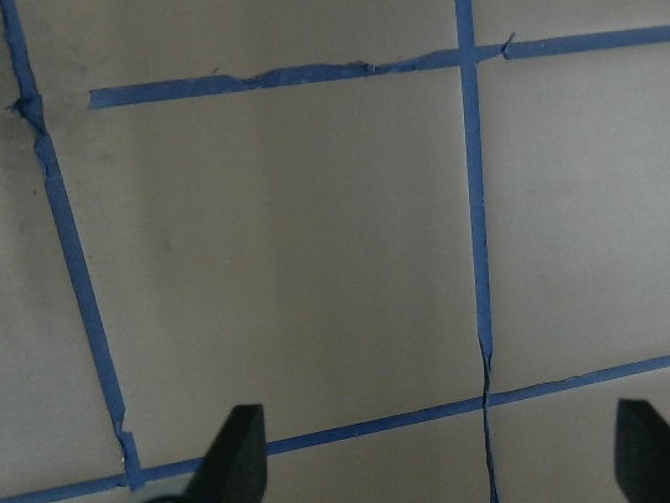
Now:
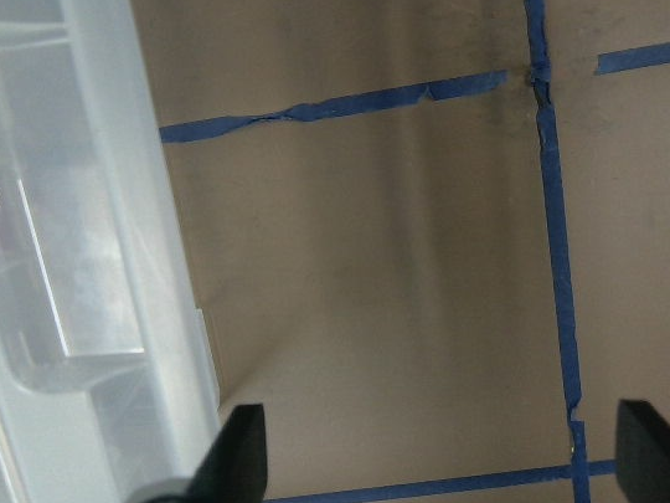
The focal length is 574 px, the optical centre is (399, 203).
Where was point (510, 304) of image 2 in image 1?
[37, 328]
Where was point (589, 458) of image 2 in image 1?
[144, 465]
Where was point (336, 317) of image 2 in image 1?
out of view
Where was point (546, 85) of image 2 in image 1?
[39, 117]
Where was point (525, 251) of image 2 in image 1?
[44, 276]
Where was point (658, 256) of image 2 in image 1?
[179, 277]
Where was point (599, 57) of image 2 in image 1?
[90, 93]
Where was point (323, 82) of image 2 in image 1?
out of view
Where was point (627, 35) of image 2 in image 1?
[115, 73]
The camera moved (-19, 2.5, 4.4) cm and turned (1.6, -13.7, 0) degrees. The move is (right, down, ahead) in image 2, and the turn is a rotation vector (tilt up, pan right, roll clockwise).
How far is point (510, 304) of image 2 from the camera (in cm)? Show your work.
In image 1: (37, 328)
Lens distortion: small
With the camera's turn undone = (37, 328) rotated by (-1.6, 13.7, 0) degrees = (205, 330)
Shift in x = 205 - 510 = -305 px
Pixels from centre = 205 - 399 = -194 px
Depth = (focal length × move right - pixels from centre × move ahead) / shift = (574 × (-19) - (-194) × 4.4) / (-305) = (-10906 - (-853.6)) / (-305) = -10052.4 / (-305) = 33.0 cm
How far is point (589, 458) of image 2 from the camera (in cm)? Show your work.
In image 1: (144, 465)
Lens distortion: small
With the camera's turn undone = (144, 465) rotated by (-1.6, 13.7, 0) degrees = (293, 465)
Shift in x = 293 - 589 = -296 px
Pixels from centre = 293 - 399 = -106 px
Depth = (focal length × move right - pixels from centre × move ahead) / shift = (574 × (-19) - (-106) × 4.4) / (-296) = (-10906 - (-466.4)) / (-296) = -10439.6 / (-296) = 35.3 cm
